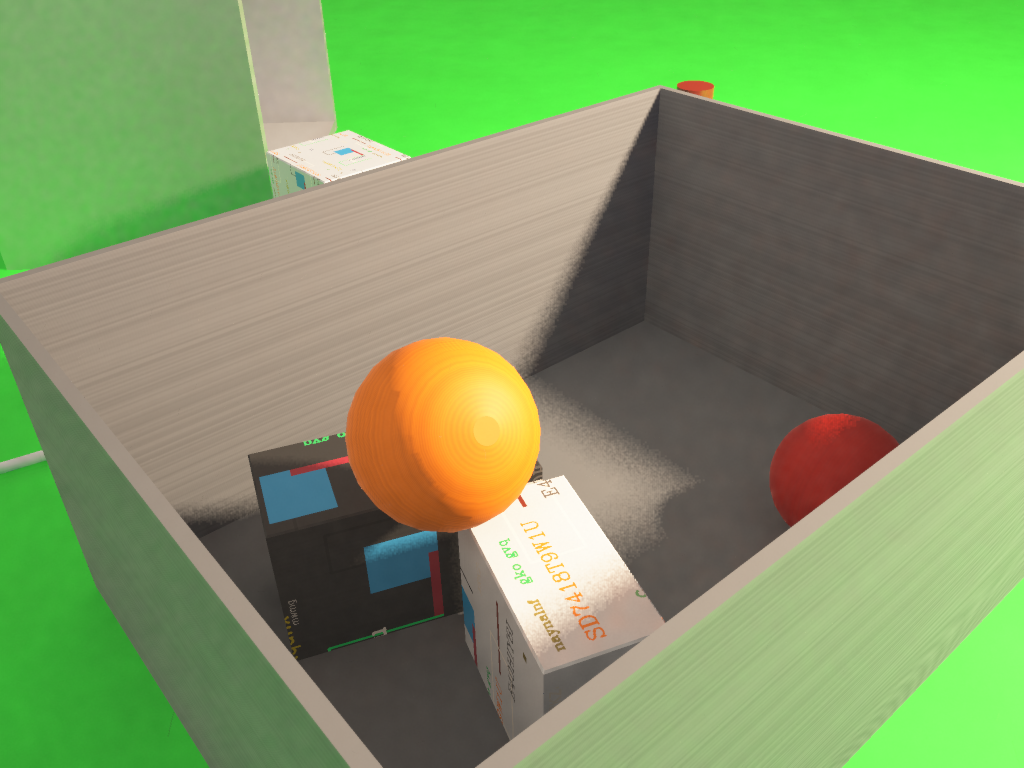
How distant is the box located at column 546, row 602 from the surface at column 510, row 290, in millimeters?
around 266 mm
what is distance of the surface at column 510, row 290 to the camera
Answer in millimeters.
around 552 mm
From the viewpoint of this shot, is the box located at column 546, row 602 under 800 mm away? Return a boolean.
true
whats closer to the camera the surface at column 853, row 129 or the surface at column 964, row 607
the surface at column 964, row 607
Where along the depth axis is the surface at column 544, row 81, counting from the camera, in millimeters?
around 1187 mm
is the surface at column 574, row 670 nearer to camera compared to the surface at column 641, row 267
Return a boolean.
true
